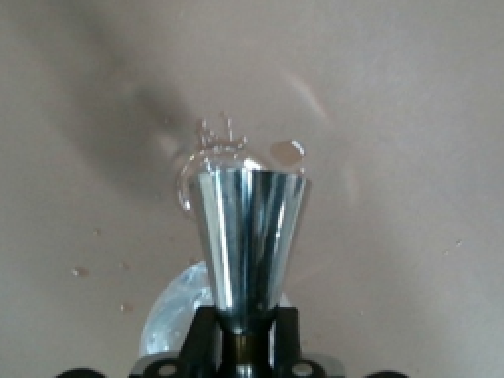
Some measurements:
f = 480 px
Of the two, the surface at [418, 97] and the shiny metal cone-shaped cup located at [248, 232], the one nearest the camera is the shiny metal cone-shaped cup located at [248, 232].
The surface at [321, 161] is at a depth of 341 millimetres.
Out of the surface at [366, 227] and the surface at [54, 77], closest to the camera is the surface at [54, 77].
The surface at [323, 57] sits 299 millimetres from the camera.
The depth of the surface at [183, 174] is 343 millimetres.
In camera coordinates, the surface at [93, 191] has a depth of 347 millimetres.
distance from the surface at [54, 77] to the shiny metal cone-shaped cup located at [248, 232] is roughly 216 millimetres
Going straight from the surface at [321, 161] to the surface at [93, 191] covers 164 millimetres.
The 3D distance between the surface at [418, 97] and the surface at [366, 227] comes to 113 millimetres.
